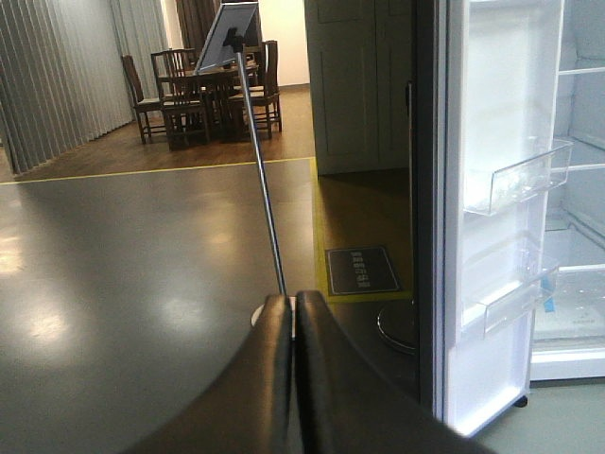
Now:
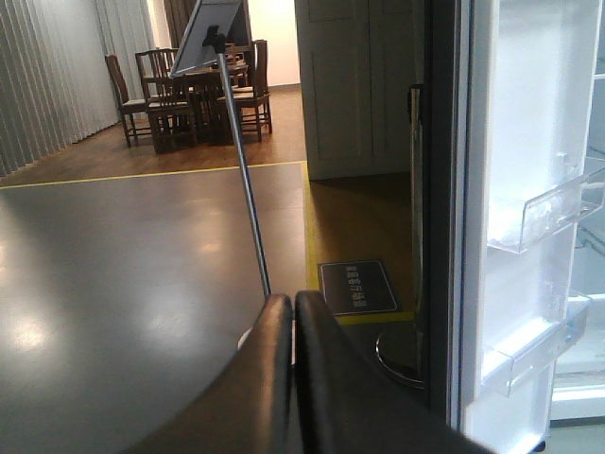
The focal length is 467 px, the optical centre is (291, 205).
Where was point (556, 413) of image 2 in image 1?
[535, 374]
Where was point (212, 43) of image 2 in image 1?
[231, 43]
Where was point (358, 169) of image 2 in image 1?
[365, 165]
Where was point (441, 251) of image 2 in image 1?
[426, 216]
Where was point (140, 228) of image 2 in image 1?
[157, 218]
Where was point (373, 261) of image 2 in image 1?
[377, 248]
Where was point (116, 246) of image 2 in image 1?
[136, 234]
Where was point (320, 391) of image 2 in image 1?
on the gripper
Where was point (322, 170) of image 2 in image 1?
[330, 165]
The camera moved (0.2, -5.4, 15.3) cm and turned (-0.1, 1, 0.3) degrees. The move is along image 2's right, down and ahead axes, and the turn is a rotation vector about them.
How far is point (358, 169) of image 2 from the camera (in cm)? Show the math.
Match in image 1: (365, 165)
Lens distortion: small
Without the rotation = (365, 165) rotated by (0.1, -1, -0.3) degrees = (356, 164)
Disparity in y = 164 - 169 = -5 px, too small to triangulate
Depth by eye ≈ 347.7 cm
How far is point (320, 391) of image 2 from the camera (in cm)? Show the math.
Match in image 1: it moves with the camera, so can't triangulate
Depth by eye ≈ 7.5 cm
